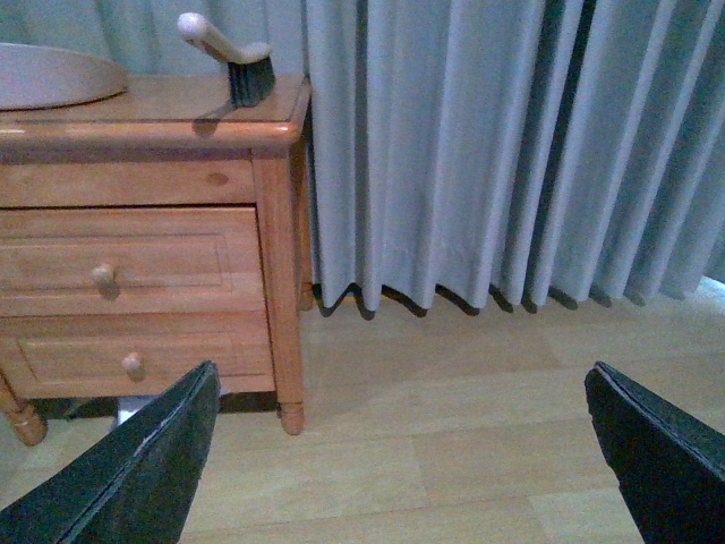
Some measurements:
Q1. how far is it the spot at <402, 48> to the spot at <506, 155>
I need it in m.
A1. Somewhere around 0.265 metres.

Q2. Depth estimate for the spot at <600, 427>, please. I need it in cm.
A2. Close to 9.5 centimetres.

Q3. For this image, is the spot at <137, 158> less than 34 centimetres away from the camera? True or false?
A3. False.

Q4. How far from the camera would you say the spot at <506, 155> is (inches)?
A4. Somewhere near 32.5 inches.

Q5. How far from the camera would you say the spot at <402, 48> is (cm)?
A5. It's 74.7 centimetres away.

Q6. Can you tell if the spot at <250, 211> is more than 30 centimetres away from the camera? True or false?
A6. True.

